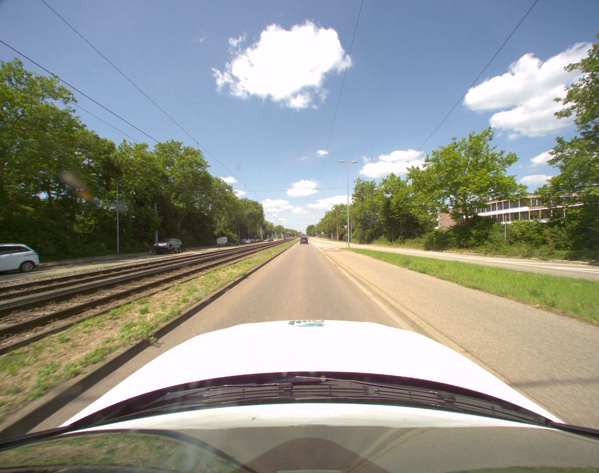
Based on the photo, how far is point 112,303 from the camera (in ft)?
17.3

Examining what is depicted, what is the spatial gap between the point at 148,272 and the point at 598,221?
2537cm

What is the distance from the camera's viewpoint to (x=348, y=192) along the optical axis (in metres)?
26.1

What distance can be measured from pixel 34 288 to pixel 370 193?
4300 centimetres

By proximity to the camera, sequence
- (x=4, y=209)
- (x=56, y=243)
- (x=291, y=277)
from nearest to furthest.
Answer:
1. (x=291, y=277)
2. (x=4, y=209)
3. (x=56, y=243)

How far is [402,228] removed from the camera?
1382 inches

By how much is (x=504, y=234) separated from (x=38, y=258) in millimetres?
34014

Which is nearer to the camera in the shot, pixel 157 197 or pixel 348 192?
pixel 348 192

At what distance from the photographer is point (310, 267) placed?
10935mm

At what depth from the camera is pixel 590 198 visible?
45.5 feet

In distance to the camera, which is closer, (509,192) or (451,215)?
(509,192)

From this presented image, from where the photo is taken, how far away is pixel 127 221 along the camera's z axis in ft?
94.0

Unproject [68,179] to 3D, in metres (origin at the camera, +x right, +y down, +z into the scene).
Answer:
(-20.44, -4.80, 19.45)

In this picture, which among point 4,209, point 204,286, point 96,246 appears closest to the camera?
point 204,286

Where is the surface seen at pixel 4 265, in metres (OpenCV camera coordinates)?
(-16.04, 1.62, 12.03)

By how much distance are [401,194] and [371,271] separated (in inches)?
1069

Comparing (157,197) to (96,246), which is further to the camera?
(157,197)

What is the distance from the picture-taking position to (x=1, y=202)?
54.9ft

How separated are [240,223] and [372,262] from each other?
73386 millimetres

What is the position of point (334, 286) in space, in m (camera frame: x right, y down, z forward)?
(0.92, 1.56, 6.83)

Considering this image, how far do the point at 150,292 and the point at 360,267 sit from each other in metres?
7.49

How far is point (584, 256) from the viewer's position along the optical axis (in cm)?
1392

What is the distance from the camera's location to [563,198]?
15740mm
